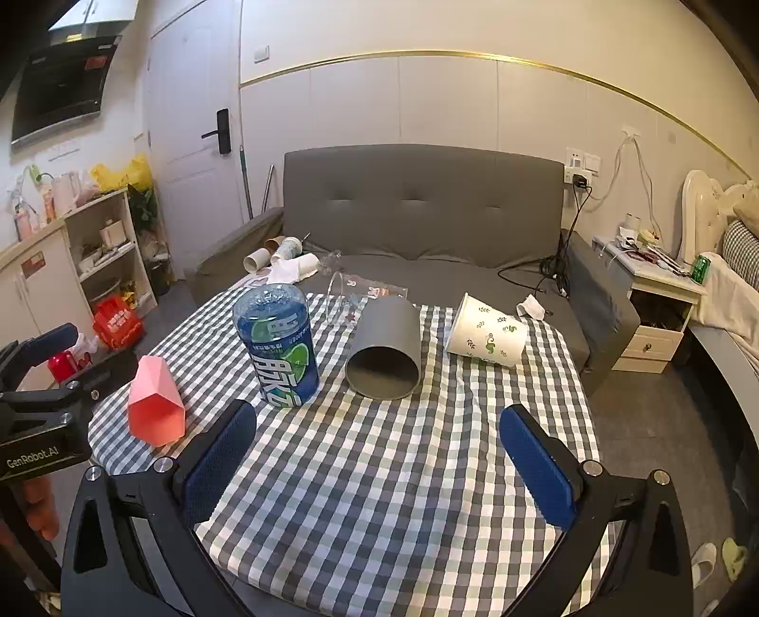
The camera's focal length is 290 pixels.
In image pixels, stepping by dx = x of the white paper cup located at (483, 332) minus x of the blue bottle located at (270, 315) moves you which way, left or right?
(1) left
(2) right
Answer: (2) right
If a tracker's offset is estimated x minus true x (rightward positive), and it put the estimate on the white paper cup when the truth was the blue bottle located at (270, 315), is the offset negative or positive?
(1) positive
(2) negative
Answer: (1) positive
